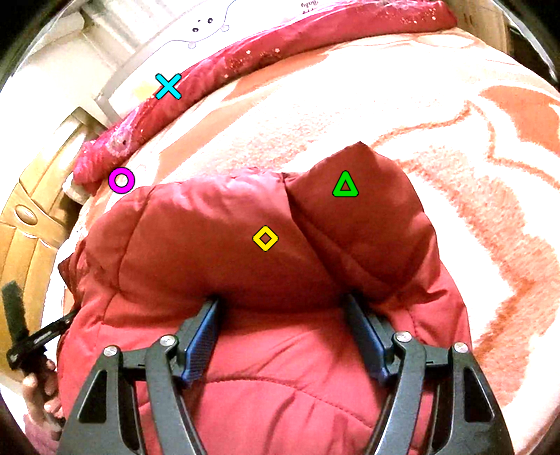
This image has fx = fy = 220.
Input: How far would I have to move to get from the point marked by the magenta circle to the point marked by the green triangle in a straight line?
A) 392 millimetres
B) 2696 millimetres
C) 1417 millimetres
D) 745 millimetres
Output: D) 745 millimetres
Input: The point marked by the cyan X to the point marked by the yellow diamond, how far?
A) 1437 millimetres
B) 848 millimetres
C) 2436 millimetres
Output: B) 848 millimetres
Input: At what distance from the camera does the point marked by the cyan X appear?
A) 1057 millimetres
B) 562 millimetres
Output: B) 562 millimetres
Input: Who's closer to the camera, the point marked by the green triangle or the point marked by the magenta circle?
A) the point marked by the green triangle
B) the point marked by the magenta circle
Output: A) the point marked by the green triangle
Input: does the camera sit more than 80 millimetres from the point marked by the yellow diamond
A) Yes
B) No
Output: A) Yes
